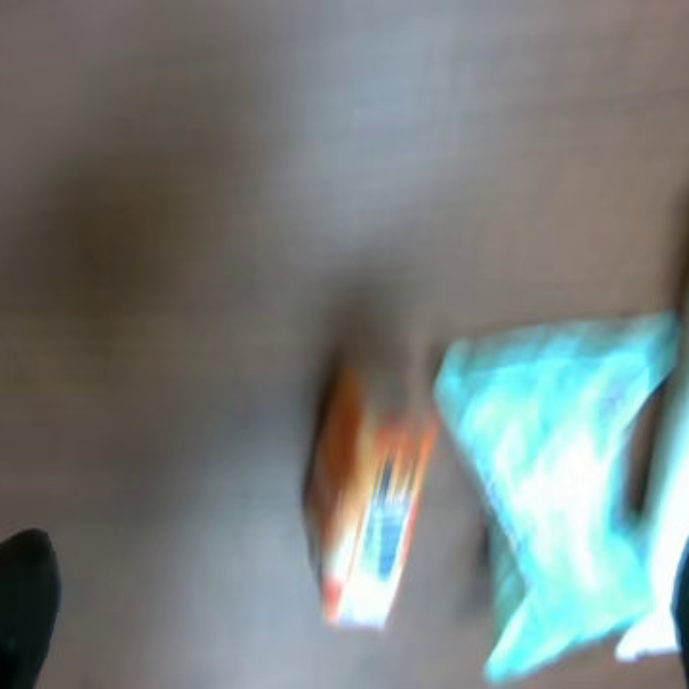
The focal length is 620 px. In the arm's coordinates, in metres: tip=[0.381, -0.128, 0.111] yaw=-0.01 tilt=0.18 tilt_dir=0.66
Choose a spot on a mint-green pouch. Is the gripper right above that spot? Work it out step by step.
Mint-green pouch: pixel (542, 389)
Where the gripper would land: (301, 321)
Error right in the image ≈ 0.079 m
Error up in the image ≈ -0.020 m
Image right, in the arm's axes = (cos(yaw), sin(yaw)) = (cos(-0.01), sin(-0.01)) = (1.000, -0.010)
Image up, in the arm's axes = (-sin(yaw), cos(yaw)) = (0.010, 1.000)
Move = error right × image right + error up × image up = 0.079 × (1.000, -0.010) + (-0.020) × (0.010, 1.000) = (0.079, -0.021) m
Target = tip + move = (0.381, -0.128) + (0.079, -0.021) = (0.460, -0.149) m
Distance to move = √(0.079² + (-0.021)²) = 0.082 m
Lined up (within 0.02 m)? 0.082 ≥ 0.02, so no
